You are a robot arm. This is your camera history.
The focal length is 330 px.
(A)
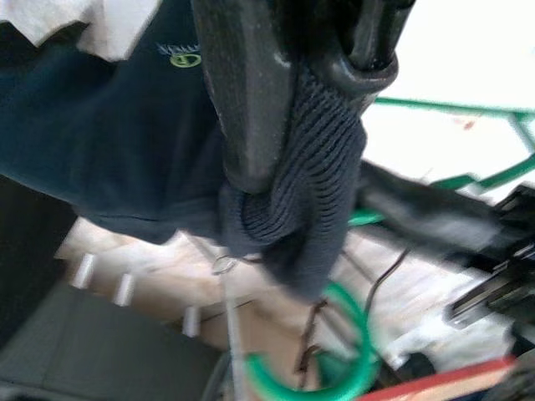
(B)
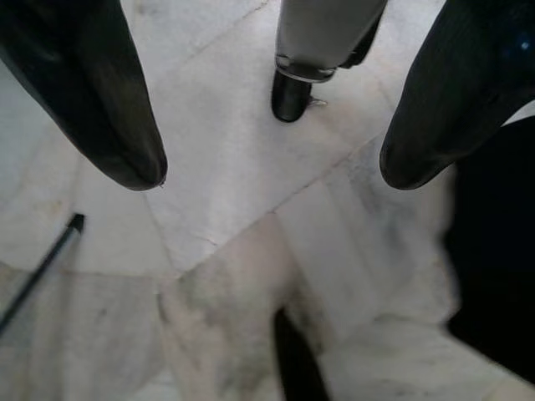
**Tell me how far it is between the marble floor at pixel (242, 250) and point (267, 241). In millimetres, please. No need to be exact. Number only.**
50

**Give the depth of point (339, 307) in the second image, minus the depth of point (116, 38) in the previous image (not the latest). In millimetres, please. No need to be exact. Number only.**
-134

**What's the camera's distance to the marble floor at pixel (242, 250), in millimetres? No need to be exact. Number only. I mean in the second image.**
645

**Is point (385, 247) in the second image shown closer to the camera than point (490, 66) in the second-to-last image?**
yes

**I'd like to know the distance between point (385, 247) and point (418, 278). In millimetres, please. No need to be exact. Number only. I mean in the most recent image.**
94

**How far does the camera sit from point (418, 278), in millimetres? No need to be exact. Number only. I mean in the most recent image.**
660

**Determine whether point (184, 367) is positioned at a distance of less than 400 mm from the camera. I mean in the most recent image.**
no

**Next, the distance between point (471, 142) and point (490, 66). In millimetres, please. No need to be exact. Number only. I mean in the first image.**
230

